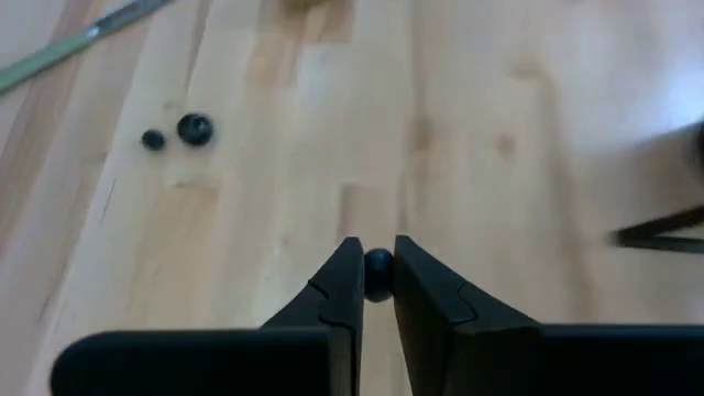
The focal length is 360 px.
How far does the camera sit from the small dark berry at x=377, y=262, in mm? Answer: Approx. 106 millimeters.
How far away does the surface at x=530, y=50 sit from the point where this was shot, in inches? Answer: Approx. 12.4 inches.
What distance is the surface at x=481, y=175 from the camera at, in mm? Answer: Approx. 272 millimeters.
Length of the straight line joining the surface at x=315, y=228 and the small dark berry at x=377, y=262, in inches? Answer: Approx. 6.0 inches.
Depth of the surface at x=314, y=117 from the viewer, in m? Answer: Approx. 0.283 meters.
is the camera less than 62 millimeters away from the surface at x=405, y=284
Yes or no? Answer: No.
